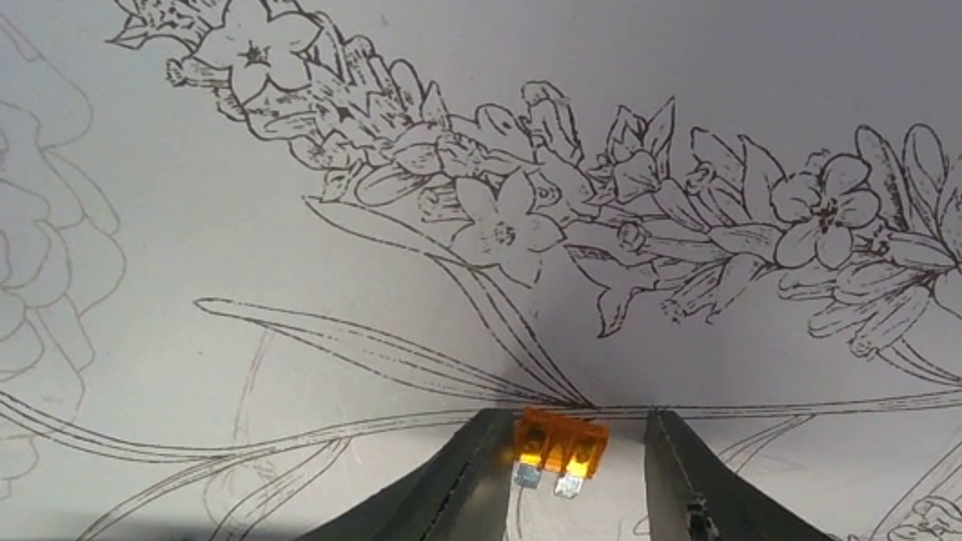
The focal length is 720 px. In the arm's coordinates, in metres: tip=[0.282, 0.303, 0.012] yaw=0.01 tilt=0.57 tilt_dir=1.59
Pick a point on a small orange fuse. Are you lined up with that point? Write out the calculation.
Small orange fuse: pixel (563, 447)
Where the gripper would land: (559, 427)
Gap right in the image ≈ 0.001 m
Gap up in the image ≈ -0.004 m
Image right, in the arm's axes = (cos(yaw), sin(yaw)) = (cos(0.01), sin(0.01)) = (1.000, 0.010)
Image up, in the arm's axes = (-sin(yaw), cos(yaw)) = (-0.010, 1.000)
Move = gap right × image right + gap up × image up = 0.001 × (1.000, 0.010) + (-0.004) × (-0.010, 1.000) = (0.001, -0.004) m
New position = tip + move = (0.282, 0.303) + (0.001, -0.004) = (0.283, 0.299) m
Distance to move = √(0.001² + (-0.004)²) = 0.004 m
Lined up (within 0.02 m)? 0.004 < 0.02, so yes
